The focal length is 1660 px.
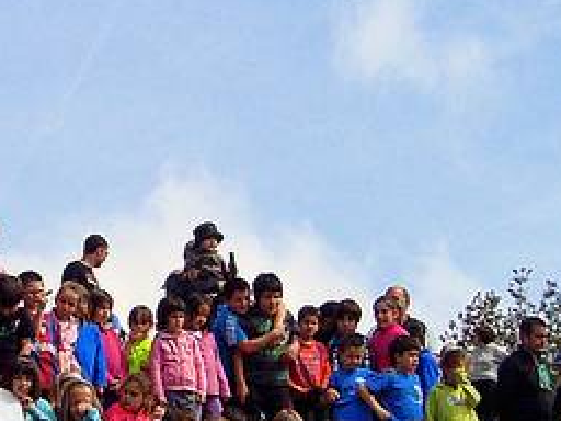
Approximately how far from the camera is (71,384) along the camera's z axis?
12.8m

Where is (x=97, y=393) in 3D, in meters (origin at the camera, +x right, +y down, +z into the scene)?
(-1.52, 1.52, 13.74)

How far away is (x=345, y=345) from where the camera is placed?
15034mm

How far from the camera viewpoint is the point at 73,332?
47.0 ft

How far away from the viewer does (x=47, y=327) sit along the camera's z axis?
14163mm

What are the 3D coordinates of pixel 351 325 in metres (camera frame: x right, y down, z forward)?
(0.64, 1.05, 15.25)

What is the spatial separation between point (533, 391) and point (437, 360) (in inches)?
35.7

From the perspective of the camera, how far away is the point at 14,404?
12.5 metres

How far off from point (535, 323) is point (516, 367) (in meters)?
0.44

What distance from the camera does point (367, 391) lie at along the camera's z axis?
14.7m

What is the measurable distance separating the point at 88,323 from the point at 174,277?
4.45 ft

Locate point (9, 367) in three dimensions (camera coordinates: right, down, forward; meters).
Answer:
(-2.13, 1.24, 12.95)

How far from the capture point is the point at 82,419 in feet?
41.4

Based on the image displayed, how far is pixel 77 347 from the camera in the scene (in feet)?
47.1

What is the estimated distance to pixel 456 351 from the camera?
48.9 ft
